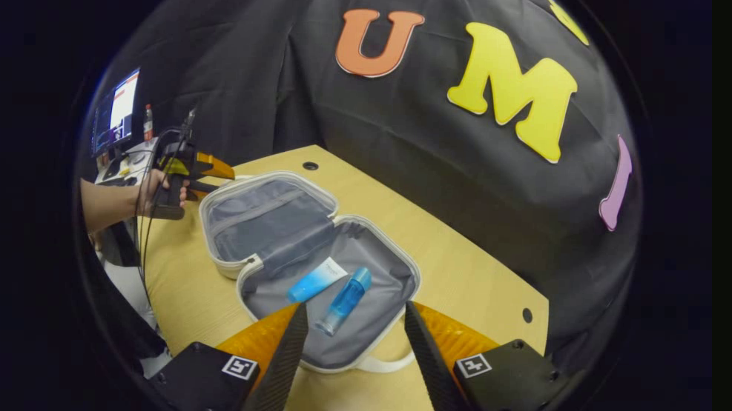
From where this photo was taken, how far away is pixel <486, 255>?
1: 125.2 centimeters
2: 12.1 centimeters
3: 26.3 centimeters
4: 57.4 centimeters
4
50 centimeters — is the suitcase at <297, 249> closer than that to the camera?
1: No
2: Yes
2
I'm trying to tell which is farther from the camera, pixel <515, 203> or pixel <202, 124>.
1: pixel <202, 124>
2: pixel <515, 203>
1
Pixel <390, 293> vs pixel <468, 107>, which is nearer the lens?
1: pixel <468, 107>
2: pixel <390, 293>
2
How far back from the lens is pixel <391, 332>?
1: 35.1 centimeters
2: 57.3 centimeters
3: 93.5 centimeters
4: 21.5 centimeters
1
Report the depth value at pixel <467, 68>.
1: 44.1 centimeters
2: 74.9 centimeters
1
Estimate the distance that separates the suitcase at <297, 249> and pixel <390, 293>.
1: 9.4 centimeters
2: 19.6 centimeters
2
